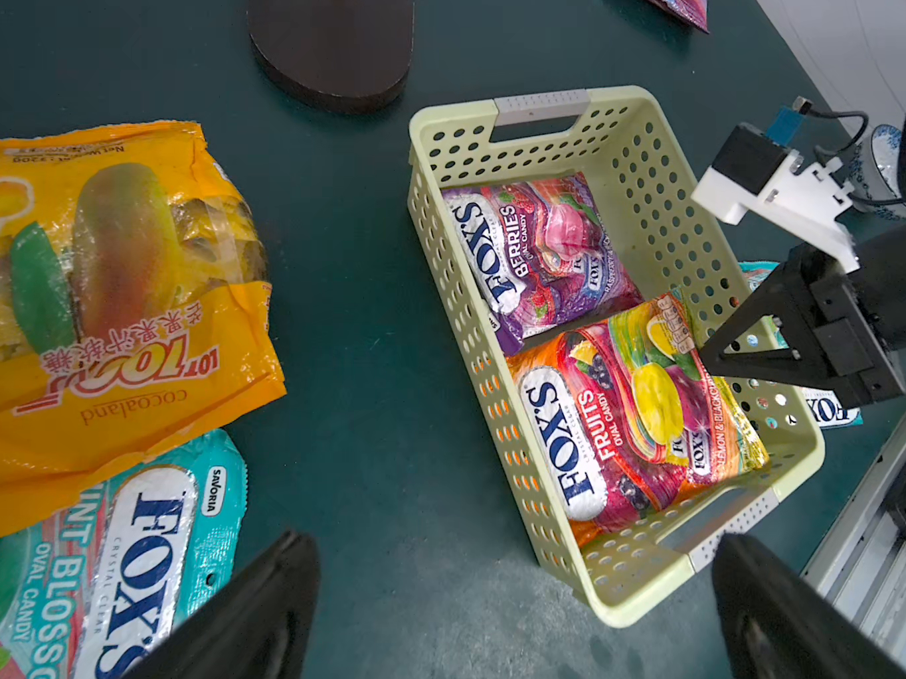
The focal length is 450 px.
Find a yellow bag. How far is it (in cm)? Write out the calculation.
Pixel: (79, 290)
Opposite edges: (59, 136), (95, 485)
Span in the image = sqrt((95 - 59)^2 + (485 - 136)^2) = 351 px
Physical span ≈ 16.4 cm
Distance from the camera = focal length * physical span / span in the image = 450 * 16.4 / 351 = 21.0 cm
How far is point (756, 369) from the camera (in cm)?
27.7
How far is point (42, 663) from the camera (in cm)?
19.2
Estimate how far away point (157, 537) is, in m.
0.216
